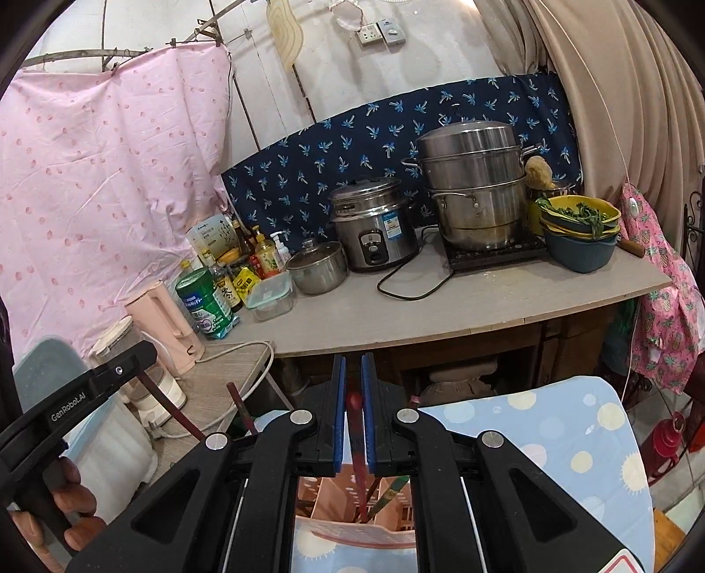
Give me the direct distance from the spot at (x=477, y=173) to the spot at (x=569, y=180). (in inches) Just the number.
19.5
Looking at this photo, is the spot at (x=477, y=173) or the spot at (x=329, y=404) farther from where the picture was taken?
spot at (x=477, y=173)
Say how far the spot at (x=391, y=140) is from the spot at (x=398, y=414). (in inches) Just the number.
38.6
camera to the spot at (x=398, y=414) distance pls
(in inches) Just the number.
3.0
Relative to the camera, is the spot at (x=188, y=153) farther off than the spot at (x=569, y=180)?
Yes.
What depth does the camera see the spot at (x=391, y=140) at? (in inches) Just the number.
33.6
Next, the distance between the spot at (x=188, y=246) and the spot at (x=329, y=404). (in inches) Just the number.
42.3
